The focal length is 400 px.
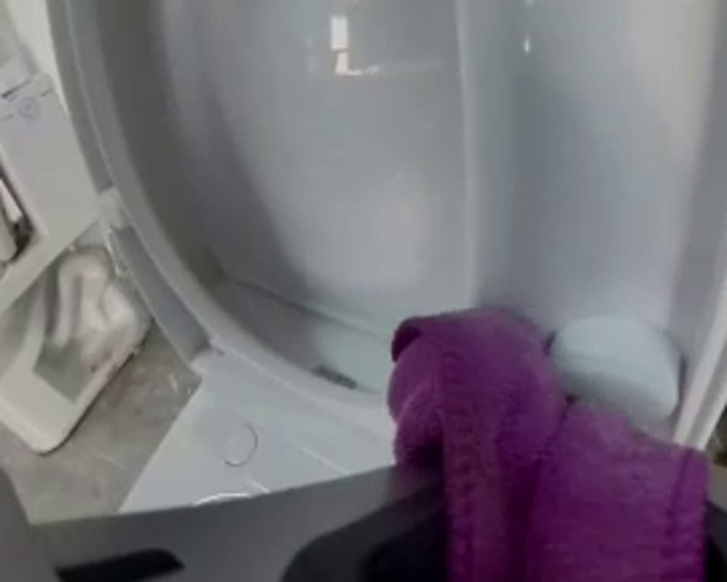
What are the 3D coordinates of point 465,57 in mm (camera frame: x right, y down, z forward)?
(34, -93, 145)

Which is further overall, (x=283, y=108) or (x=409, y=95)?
(x=283, y=108)

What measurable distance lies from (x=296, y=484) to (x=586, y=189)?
28.9 cm

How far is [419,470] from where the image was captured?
0.090m

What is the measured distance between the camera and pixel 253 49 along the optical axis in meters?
0.219

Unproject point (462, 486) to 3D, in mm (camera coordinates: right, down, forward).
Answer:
(17, 40, 79)

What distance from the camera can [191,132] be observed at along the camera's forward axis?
29.9 centimetres

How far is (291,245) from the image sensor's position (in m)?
0.304

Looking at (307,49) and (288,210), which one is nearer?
(307,49)

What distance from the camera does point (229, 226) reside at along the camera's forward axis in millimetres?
343

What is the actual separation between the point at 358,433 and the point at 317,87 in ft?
0.759

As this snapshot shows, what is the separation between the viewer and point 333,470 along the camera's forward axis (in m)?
0.305

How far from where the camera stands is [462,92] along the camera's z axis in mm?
155

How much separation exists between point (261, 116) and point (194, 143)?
0.086 metres

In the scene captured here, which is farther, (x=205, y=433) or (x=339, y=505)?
(x=205, y=433)

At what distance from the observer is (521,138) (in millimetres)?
147

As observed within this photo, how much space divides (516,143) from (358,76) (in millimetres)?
85
